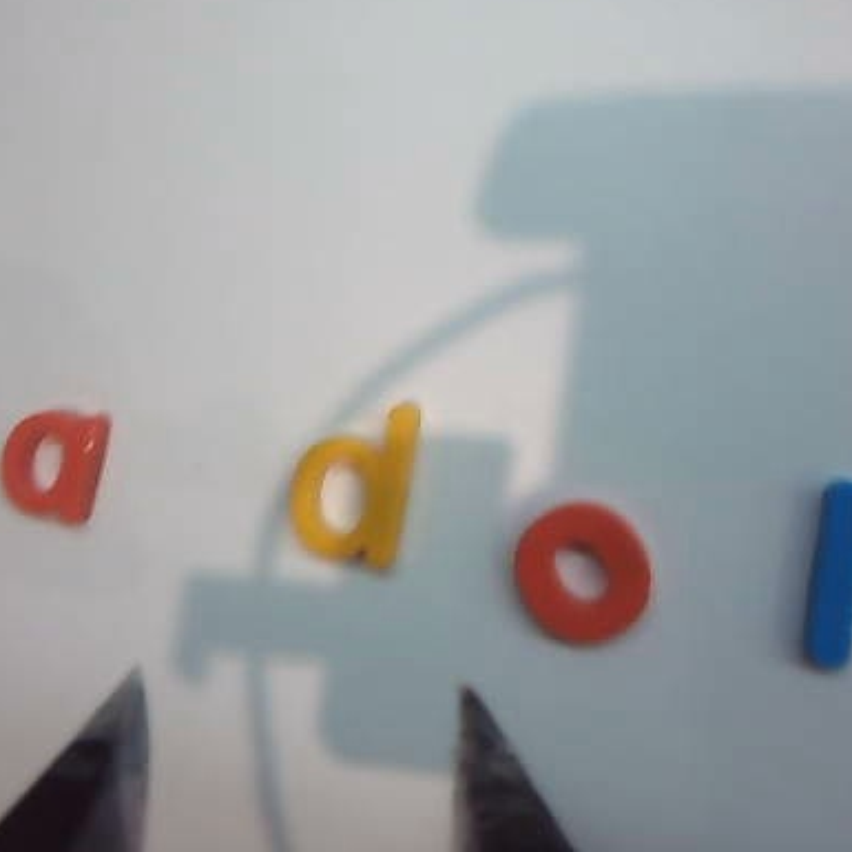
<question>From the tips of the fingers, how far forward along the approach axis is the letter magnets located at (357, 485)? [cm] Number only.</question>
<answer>9.2</answer>
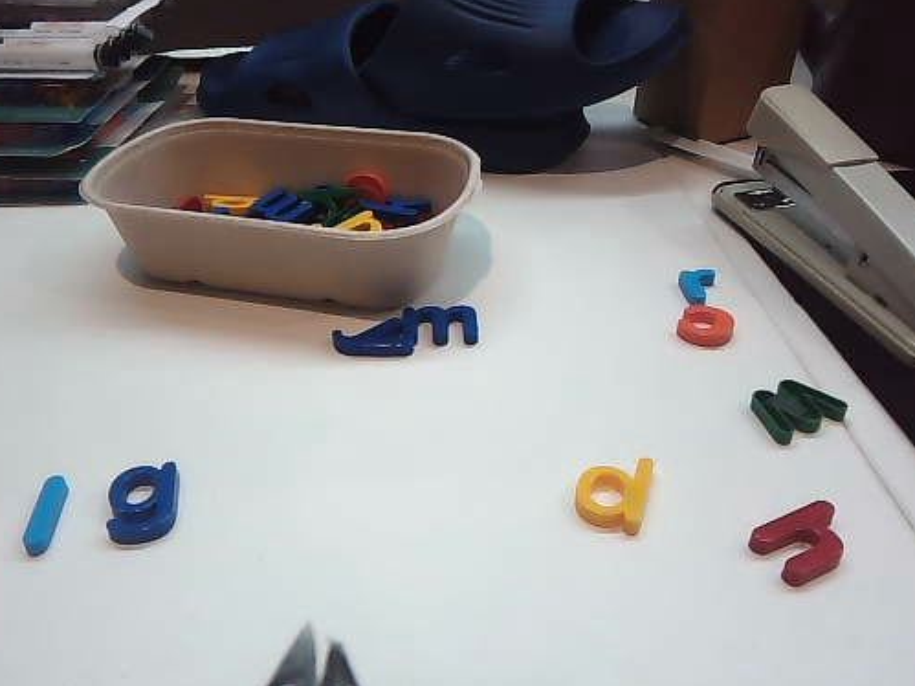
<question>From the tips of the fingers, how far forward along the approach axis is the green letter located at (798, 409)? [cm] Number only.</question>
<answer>19.2</answer>
